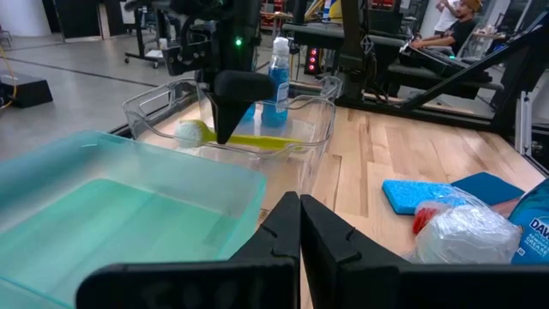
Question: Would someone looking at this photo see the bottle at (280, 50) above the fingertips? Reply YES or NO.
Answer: YES

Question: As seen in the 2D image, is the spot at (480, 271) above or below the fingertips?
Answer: below

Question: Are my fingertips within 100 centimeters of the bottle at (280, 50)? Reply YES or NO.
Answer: YES

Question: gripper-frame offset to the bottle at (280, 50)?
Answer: 0.5 centimeters left, 6.6 centimeters up, 41.1 centimeters forward

